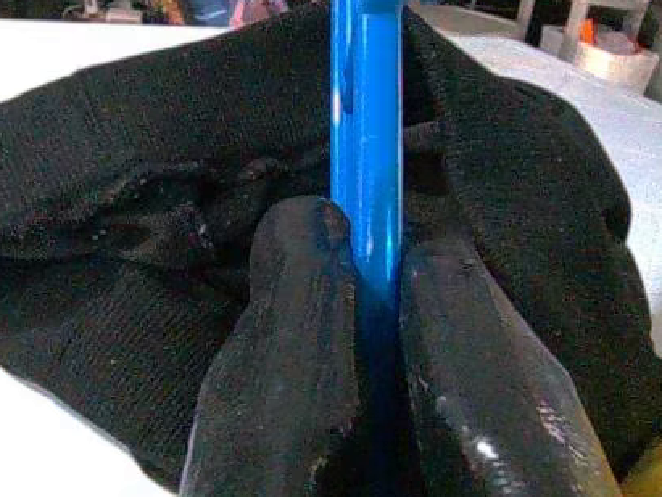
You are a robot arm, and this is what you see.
Of pixel (248, 330) and pixel (36, 492), the more distant from the viewpoint is pixel (36, 492).
From the lens, pixel (205, 443) is about 0.063 m away.
The distance separating pixel (39, 468) and pixel (205, 443) is roughly 0.161 m.
Pixel (39, 468) sits deeper in the scene than pixel (334, 288), by 0.124 m.
